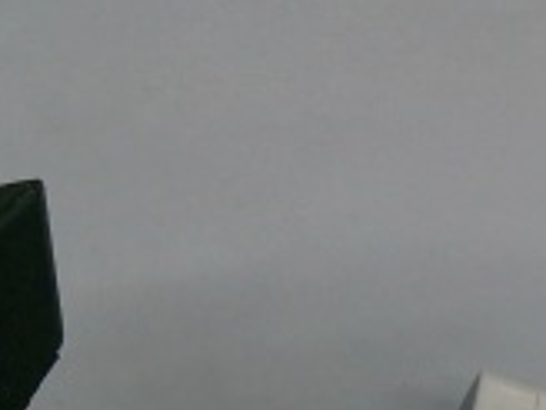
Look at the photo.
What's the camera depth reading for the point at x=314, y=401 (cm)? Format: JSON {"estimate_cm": 15.4}
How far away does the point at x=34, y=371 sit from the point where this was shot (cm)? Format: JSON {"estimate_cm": 8.8}
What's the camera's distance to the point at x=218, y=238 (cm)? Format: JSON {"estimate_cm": 17.9}
